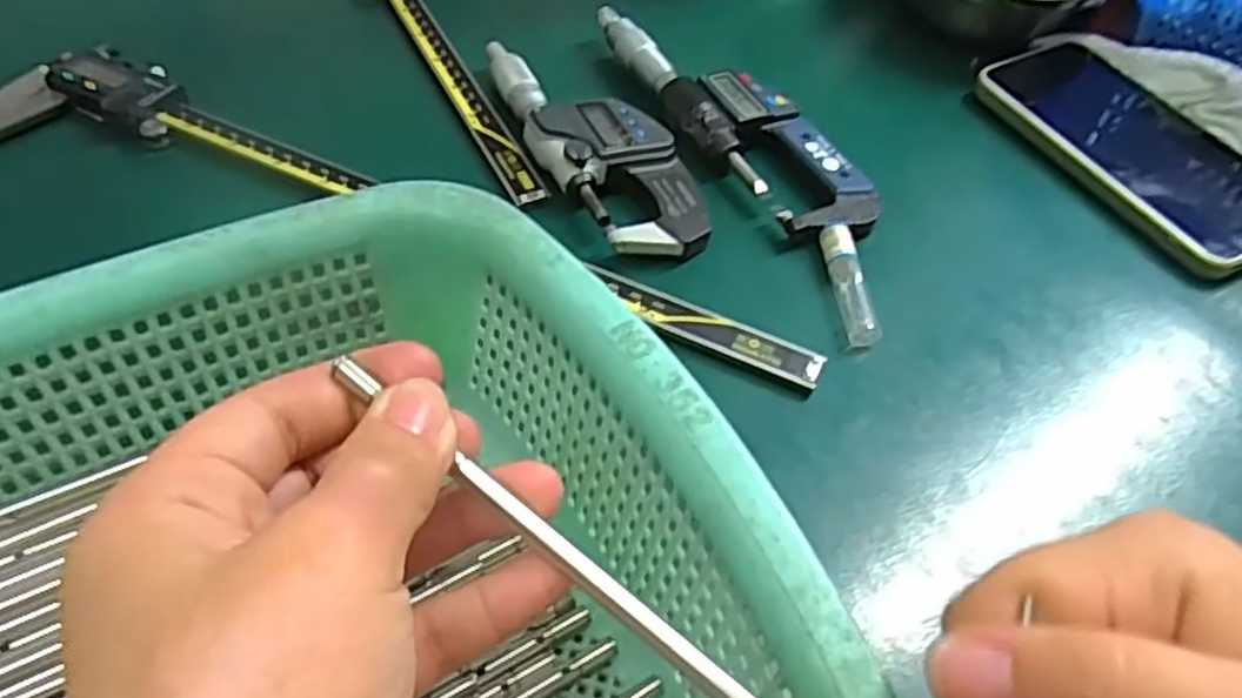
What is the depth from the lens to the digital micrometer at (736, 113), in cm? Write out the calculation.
Edges: (610, 7), (856, 237)
Actual size parallel to the image plane ≈ 16.0 cm
Size in pixels = √((856 − 610)² + (237 − 7)²) = 337 px
Focal length ≈ 840 px
Depth = focal length × actual size ÷ size in pixels = 840 × 16.0 ÷ 337 = 39.9 cm
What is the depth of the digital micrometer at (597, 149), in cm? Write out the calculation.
Edges: (492, 41), (687, 258)
Actual size parallel to the image plane ≈ 13.4 cm
Size in pixels = √((687 − 492)² + (258 − 41)²) = 292 px
Depth = focal length × actual size ÷ size in pixels = 840 × 13.4 ÷ 292 = 38.5 cm
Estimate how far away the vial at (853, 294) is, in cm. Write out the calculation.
Edges: (831, 225), (866, 348)
Actual size parallel to the image plane ≈ 5.2 cm
Size in pixels = √((866 − 831)² + (348 − 225)²) = 128 px
Depth = focal length × actual size ÷ size in pixels = 840 × 5.2 ÷ 128 = 34.1 cm
